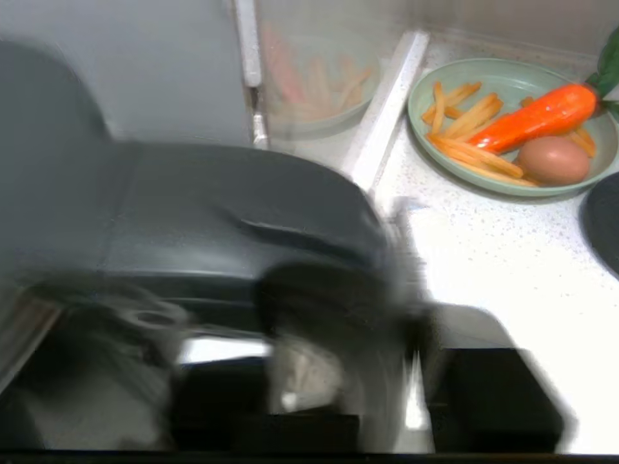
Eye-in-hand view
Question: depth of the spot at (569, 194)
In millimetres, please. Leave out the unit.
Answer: 386

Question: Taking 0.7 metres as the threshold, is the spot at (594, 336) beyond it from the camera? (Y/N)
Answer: N

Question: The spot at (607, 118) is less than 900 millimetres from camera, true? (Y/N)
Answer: Y

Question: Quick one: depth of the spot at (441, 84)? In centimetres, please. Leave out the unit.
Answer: 45

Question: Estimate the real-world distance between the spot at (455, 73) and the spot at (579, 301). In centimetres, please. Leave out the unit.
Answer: 27

